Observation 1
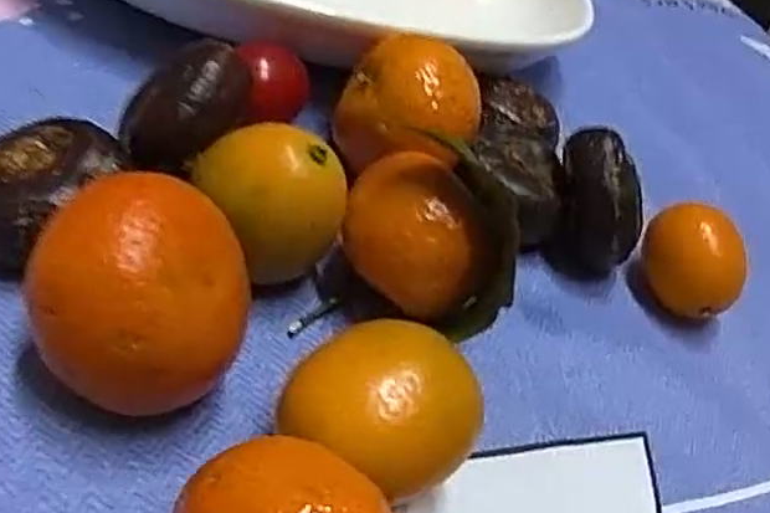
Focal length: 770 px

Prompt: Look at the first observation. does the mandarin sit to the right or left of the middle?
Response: Left.

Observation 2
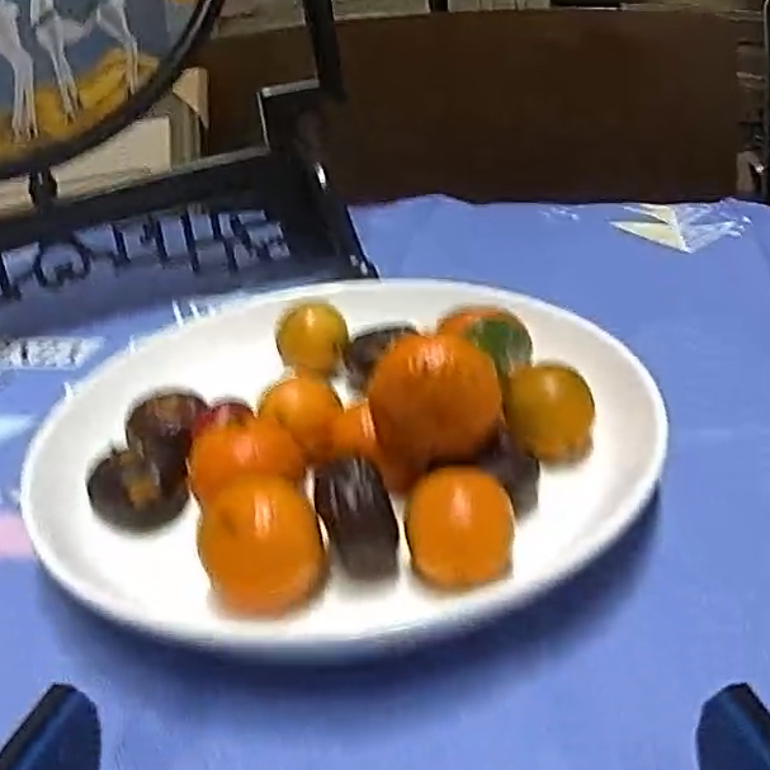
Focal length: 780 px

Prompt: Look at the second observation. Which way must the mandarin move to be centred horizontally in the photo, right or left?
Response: Right.

